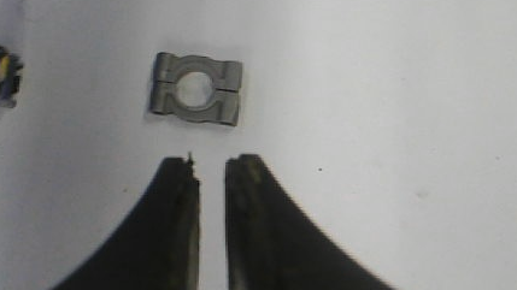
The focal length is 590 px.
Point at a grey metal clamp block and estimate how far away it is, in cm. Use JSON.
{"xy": [221, 108], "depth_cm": 34.2}
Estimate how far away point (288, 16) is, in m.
0.369
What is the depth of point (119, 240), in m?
0.084
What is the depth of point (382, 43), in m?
0.357
